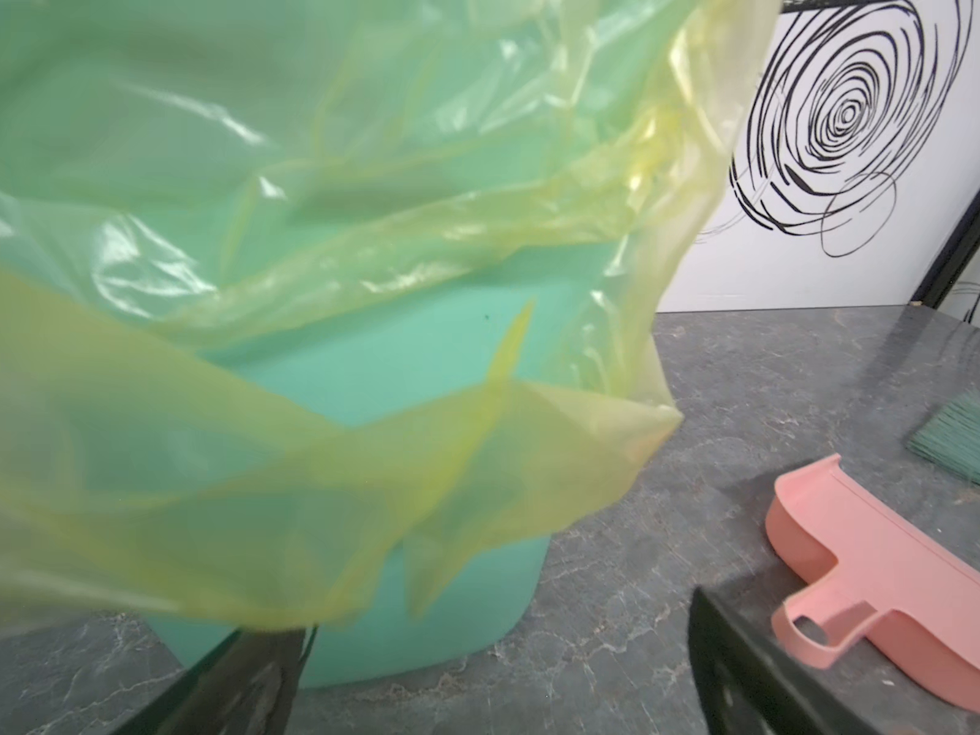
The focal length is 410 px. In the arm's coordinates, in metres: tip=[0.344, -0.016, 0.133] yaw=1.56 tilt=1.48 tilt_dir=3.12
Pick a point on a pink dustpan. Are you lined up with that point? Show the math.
Pink dustpan: pixel (895, 590)
Going straight down, the gripper lands: below the picture
Error right in the picture ≈ 0.262 m
Error up in the picture ≈ 0.096 m
Picture right, in the arm's axes = (cos(yaw), sin(yaw)) = (cos(1.56), sin(1.56)) = (0.011, 1.000)
Picture up, in the arm's axes = (-sin(yaw), cos(yaw)) = (-1.000, 0.011)
Move = error right · picture right + error up · picture up = 0.262 · (0.011, 1.000) + 0.096 · (-1.000, 0.011) = (-0.093, 0.263) m
Goal = tip + move = (0.344, -0.016) + (-0.093, 0.263) = (0.251, 0.247) m
Length of the move = √((-0.093)² + 0.263²) = 0.279 m
Lined up (within 0.02 m)? 0.279 ≥ 0.02, so no
